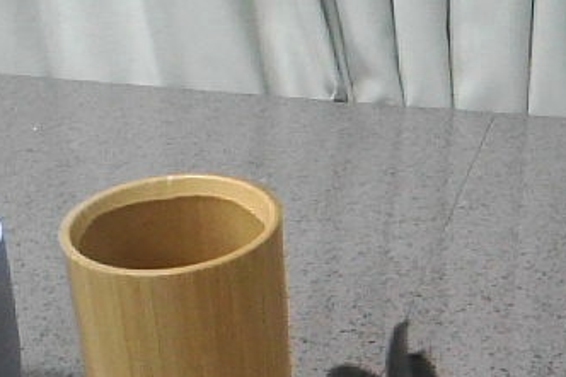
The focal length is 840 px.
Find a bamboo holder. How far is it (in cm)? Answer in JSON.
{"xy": [195, 357], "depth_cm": 29.9}
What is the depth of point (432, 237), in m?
0.574
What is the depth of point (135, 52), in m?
0.887
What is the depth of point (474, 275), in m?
0.528
